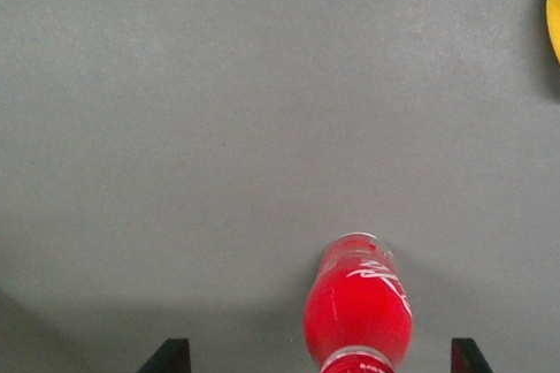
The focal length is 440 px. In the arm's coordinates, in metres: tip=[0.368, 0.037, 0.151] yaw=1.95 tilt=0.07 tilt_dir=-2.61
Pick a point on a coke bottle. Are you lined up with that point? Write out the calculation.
Coke bottle: pixel (359, 337)
Going straight down, the gripper lands at: (322, 311)
Offset right in the image ≈ 0.016 m
Offset up in the image ≈ -0.006 m
Image right, in the arm's axes = (cos(yaw), sin(yaw)) = (cos(1.95), sin(1.95)) = (-0.370, 0.929)
Image up, in the arm's axes = (-sin(yaw), cos(yaw)) = (-0.929, -0.370)
Move = offset right × image right + offset up × image up = 0.016 × (-0.370, 0.929) + (-0.006) × (-0.929, -0.370) = (0.000, 0.017) m
Target = tip + move = (0.368, 0.037) + (0.000, 0.017) = (0.368, 0.054) m
Length of the move = √(0.000² + 0.017²) = 0.017 m
Lined up (within 0.02 m)? 0.017 < 0.02, so yes
